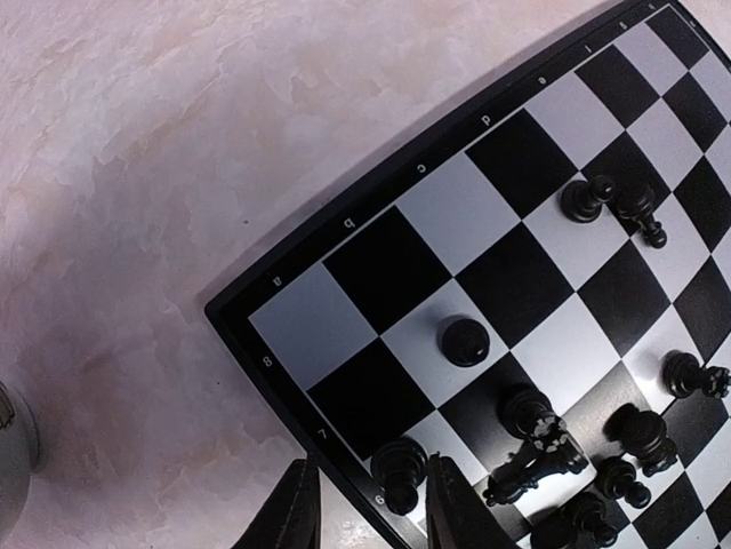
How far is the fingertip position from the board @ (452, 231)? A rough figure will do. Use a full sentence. The board @ (452, 231) lies roughly 8 cm from the fingertips.
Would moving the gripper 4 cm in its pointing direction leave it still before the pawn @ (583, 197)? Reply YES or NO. YES
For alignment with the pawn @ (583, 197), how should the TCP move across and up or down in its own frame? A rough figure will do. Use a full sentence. To center the pawn @ (583, 197) on the tool axis, the gripper moves 7 cm right and 6 cm up.
